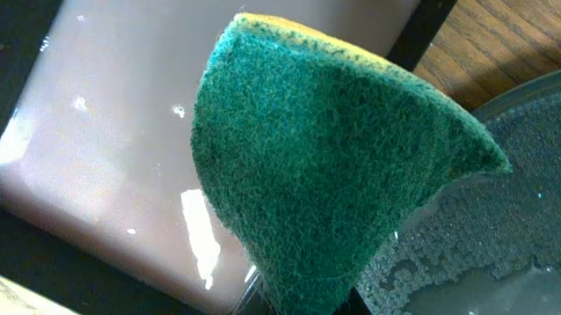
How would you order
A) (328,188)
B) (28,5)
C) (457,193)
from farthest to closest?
(457,193)
(28,5)
(328,188)

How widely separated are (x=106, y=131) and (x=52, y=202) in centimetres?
5.7

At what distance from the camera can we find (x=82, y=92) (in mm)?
223

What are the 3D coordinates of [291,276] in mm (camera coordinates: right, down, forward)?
(2, 21, 67)

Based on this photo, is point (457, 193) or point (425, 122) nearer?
point (425, 122)

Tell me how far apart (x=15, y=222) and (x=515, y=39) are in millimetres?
316

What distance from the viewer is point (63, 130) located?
22.8 cm

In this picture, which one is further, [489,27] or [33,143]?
[33,143]

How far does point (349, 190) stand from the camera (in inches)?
2.55

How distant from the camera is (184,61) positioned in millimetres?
217

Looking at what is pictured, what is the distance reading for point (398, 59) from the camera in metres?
0.200

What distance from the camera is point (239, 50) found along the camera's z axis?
0.068 m

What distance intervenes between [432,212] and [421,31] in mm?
107

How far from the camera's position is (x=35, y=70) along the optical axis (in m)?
0.221

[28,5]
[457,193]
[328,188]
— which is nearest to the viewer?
[328,188]

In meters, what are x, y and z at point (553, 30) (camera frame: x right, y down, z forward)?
(0.157, -0.073, 0.204)

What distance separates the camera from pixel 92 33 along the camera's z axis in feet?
0.709

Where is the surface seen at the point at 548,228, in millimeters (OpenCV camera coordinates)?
(167, 44, 223)

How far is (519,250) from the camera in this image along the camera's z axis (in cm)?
22.7

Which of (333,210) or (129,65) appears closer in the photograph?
(333,210)

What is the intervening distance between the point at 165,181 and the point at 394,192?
7.43 inches

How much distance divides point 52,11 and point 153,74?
62mm

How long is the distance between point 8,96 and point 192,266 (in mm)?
144
